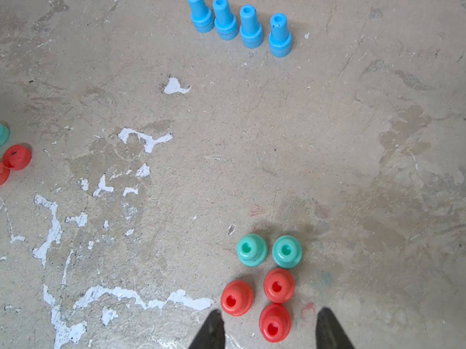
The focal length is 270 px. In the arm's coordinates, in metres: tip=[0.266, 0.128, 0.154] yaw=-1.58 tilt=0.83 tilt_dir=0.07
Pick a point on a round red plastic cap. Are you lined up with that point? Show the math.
Round red plastic cap: at (278, 280)
Where the gripper would land if lowered vertically: (282, 301)
Offset right in the image ≈ -0.002 m
Offset up in the image ≈ 0.013 m
Image right, in the arm's axes = (cos(yaw), sin(yaw)) = (cos(-1.58), sin(-1.58)) = (-0.009, -1.000)
Image up, in the arm's axes = (-sin(yaw), cos(yaw)) = (1.000, -0.009)
Move = offset right * image right + offset up * image up = -0.002 * (-0.009, -1.000) + 0.013 * (1.000, -0.009) = (0.013, 0.002) m
Goal = tip + move = (0.266, 0.128) + (0.013, 0.002) = (0.279, 0.130) m
Length of the move = sqrt(0.013^2 + 0.002^2) = 0.013 m
Lined up (within 0.02 m)? 0.013 < 0.02, so yes
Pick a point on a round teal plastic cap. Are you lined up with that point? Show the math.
Round teal plastic cap: at (286, 248)
Where the gripper would land if lowered vertically: (282, 301)
Offset right in the image ≈ 0.004 m
Offset up in the image ≈ 0.036 m
Image right, in the arm's axes = (cos(yaw), sin(yaw)) = (cos(-1.58), sin(-1.58)) = (-0.009, -1.000)
Image up, in the arm's axes = (-sin(yaw), cos(yaw)) = (1.000, -0.009)
Move = offset right * image right + offset up * image up = 0.004 * (-0.009, -1.000) + 0.036 * (1.000, -0.009) = (0.036, -0.004) m
Goal = tip + move = (0.266, 0.128) + (0.036, -0.004) = (0.302, 0.124) m
Length of the move = sqrt(0.036^2 + (-0.004)^2) = 0.036 m
Lined up (within 0.02 m)? 0.036 >= 0.02, so no
